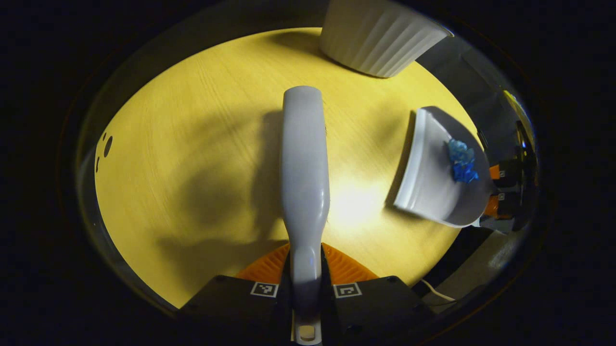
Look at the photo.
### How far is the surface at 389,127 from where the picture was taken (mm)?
Roughly 172 millimetres from the viewpoint.

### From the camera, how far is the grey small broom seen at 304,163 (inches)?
I'd say 3.9 inches.

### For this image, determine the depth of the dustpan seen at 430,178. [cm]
Approximately 17.4 centimetres.

